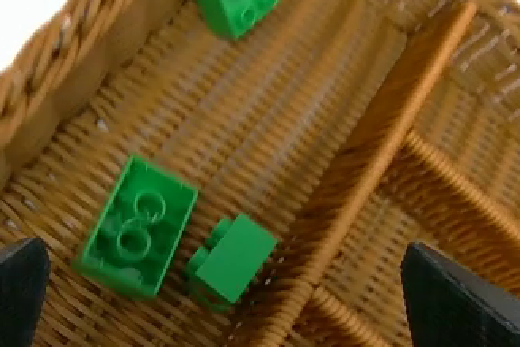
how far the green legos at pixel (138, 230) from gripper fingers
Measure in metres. 0.095 metres
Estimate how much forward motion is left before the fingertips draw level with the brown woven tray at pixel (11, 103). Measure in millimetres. 64 millimetres
